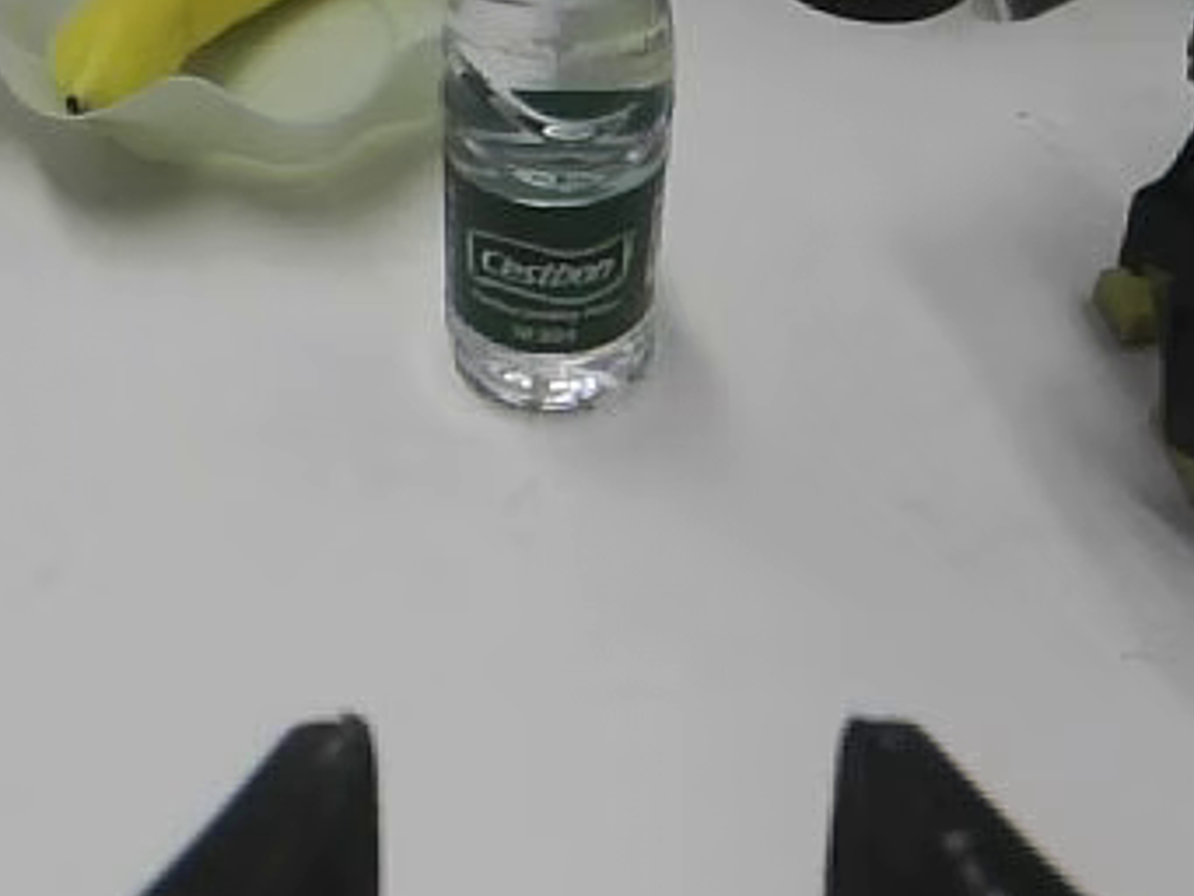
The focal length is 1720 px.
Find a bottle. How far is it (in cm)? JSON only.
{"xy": [554, 40], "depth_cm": 39.1}
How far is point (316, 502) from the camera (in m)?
0.450
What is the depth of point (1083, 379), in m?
0.486
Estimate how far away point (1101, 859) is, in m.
0.384
